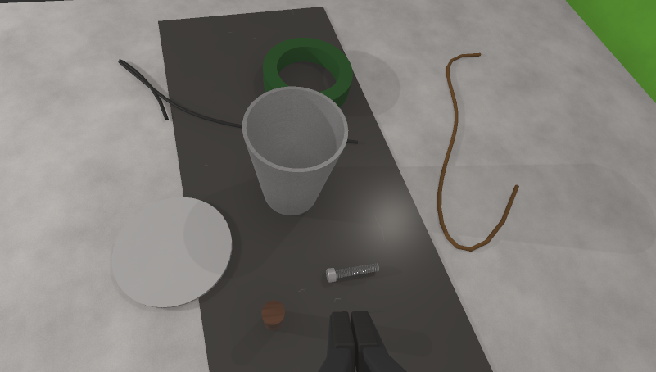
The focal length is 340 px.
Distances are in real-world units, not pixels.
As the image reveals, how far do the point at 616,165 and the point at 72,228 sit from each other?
61.9cm

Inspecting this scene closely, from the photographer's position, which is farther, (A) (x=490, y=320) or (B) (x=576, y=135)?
(B) (x=576, y=135)

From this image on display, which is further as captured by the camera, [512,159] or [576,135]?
[576,135]

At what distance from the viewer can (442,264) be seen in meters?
0.339

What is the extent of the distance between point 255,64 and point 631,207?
0.488 metres

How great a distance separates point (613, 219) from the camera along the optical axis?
1.296 ft

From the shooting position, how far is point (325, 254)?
327 mm

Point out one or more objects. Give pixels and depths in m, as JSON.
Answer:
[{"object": "cup", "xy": [294, 143], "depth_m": 0.330}, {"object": "coaster", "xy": [172, 252], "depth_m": 0.304}, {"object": "bolt", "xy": [350, 271], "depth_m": 0.314}, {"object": "cylinder", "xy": [273, 315], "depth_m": 0.250}]

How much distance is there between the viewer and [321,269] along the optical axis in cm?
32.0

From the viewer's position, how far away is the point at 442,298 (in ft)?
1.060

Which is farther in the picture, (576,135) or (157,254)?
(576,135)

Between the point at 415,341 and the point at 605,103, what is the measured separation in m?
0.448

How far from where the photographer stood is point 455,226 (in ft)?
1.190

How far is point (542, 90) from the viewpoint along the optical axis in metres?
0.482

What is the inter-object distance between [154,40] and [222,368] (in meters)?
0.393

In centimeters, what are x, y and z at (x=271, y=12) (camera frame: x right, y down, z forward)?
(-8.1, -24.8, 47.9)

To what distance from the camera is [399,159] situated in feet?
1.290

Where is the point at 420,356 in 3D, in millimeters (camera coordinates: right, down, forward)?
(81, 149, 297)
